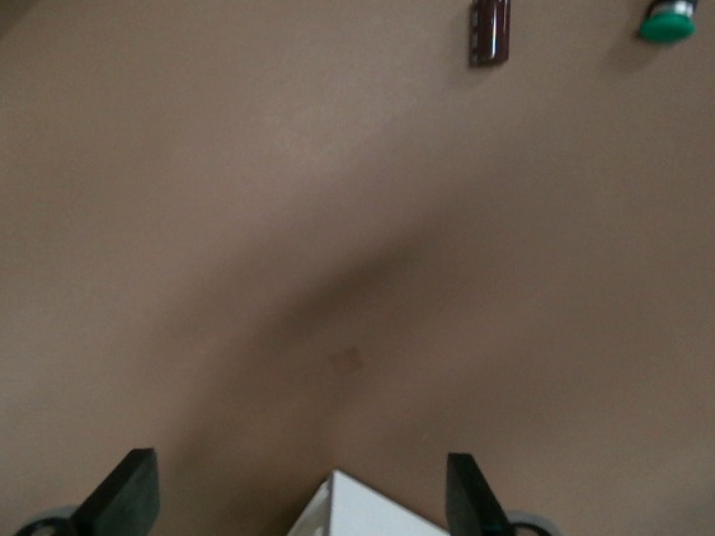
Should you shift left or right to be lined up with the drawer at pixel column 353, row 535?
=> right
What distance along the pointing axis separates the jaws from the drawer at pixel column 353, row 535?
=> roughly 0.250 m
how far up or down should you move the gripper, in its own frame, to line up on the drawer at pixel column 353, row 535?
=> 0.195 m down
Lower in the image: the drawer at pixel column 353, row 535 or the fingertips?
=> the drawer at pixel column 353, row 535
